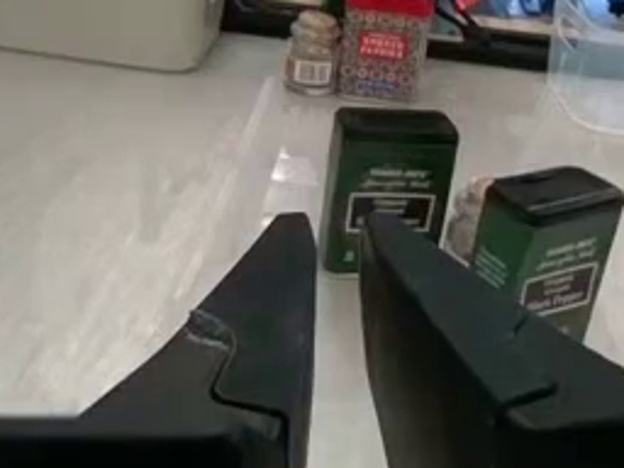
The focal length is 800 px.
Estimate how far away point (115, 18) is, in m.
0.640
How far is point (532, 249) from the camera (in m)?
0.324
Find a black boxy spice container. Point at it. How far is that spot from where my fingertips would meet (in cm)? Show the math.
Where the fingertips would meet: pixel (350, 257), depth ≈ 10.9 cm
Black boxy spice container: pixel (396, 145), depth ≈ 38.3 cm
Forward = object depth - fingertip depth = 38.3 - 10.9 = 27.4 cm
Right of the fingertips ≈ 4.8 cm
Down from the fingertips ≈ -0.8 cm
Distance = √(forward² + right² + down²) = √(27.4² + 4.8² + (-0.8)²) = 27.8 cm
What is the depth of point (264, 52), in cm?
70.8
